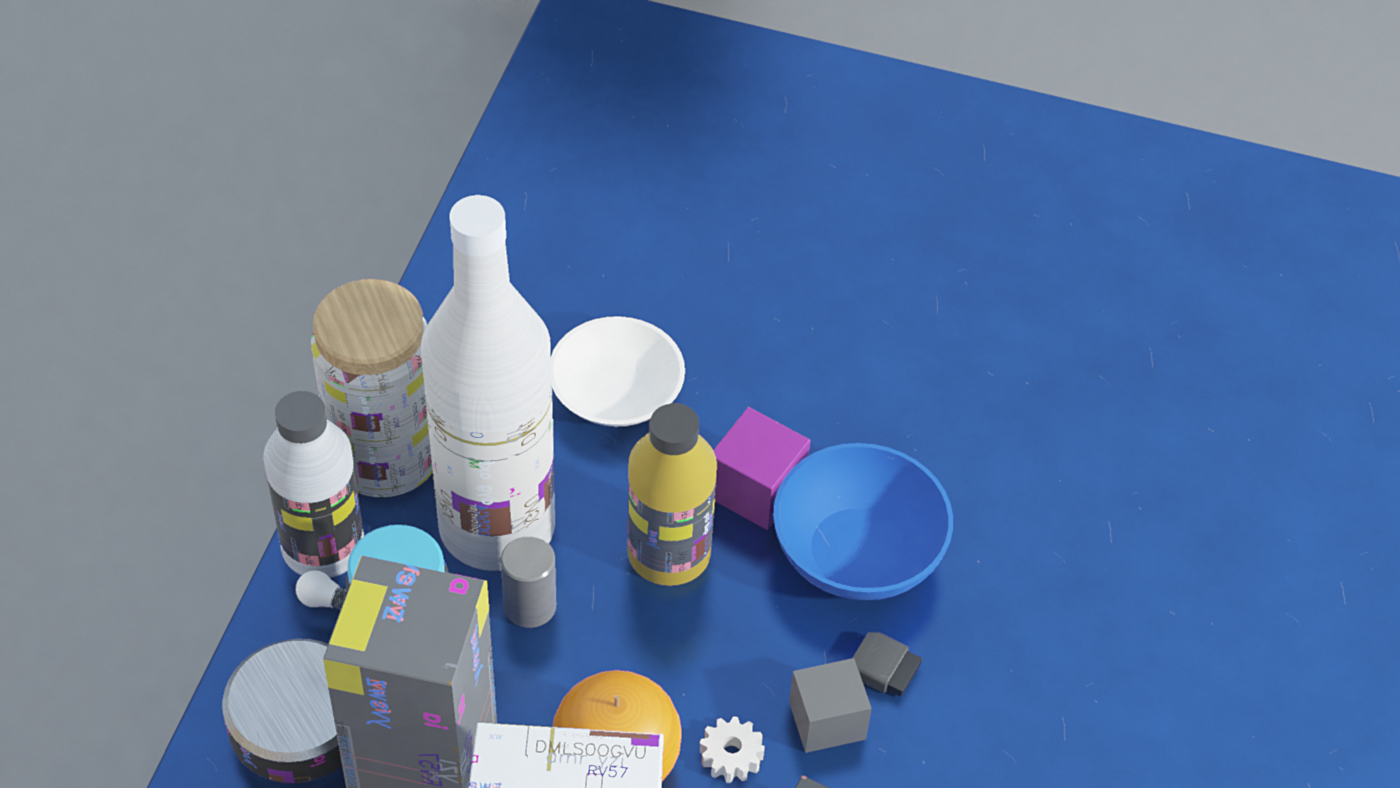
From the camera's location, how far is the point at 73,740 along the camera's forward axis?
2.10m

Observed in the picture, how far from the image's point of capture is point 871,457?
153.8 cm

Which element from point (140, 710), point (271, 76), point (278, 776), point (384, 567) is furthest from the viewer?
point (271, 76)

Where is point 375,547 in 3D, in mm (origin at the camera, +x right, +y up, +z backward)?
(-194, -92, -1409)

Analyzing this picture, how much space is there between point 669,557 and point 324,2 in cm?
137.9

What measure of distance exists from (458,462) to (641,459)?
111mm

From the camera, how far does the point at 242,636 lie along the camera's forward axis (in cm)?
147.8

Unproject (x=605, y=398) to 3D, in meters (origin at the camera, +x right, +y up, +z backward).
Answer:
(-0.064, -0.003, -1.596)

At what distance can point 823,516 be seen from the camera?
1541mm

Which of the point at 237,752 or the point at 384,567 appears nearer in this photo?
the point at 384,567

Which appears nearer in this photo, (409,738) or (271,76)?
(409,738)

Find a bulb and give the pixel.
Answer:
[320,591]

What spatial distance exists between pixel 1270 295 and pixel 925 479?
12.86 inches

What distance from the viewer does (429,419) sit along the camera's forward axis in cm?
142.4

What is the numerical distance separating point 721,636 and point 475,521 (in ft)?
0.56

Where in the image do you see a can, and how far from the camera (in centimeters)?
[283,713], 140.6 centimeters

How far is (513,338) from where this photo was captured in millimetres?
1355

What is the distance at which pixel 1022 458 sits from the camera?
62.27 inches

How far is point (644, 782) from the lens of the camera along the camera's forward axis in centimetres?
124.1
